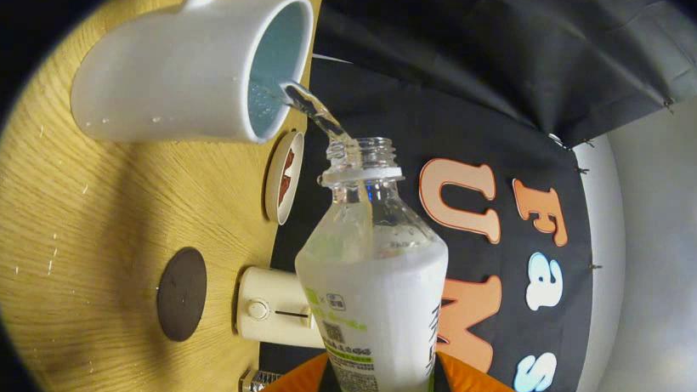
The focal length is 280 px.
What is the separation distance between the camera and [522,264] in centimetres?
79.0

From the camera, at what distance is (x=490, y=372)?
0.592m

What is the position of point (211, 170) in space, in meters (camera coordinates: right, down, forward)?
(-0.139, -0.034, 0.257)

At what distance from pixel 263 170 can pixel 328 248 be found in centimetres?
40.4

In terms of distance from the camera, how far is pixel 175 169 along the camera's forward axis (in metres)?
0.187

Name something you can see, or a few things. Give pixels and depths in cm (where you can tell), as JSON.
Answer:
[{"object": "small cream box", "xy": [271, 308], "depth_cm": 34.1}, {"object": "wooden table", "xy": [83, 210]}, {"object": "cup", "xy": [176, 82]}, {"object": "dark round coaster", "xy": [182, 292], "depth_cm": 20.0}, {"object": "bottle", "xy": [376, 303], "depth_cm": 8.0}, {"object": "small round white dish", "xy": [283, 177]}]

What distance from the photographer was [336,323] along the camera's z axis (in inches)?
3.46

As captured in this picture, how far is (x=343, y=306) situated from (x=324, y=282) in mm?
11

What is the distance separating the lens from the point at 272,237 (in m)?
0.610

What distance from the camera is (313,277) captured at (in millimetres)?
88

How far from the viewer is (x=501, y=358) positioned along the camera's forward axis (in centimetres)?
62.0

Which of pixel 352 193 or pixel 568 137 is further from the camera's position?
pixel 568 137

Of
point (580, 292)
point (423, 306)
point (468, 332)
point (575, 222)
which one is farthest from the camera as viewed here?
point (575, 222)

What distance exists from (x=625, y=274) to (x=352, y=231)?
2.597 meters

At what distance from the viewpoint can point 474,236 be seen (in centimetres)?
78.2

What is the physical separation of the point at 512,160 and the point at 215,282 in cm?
112.1

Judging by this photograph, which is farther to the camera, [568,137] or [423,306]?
[568,137]

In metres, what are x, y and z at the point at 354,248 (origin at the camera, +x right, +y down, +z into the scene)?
(0.002, 0.019, 0.085)
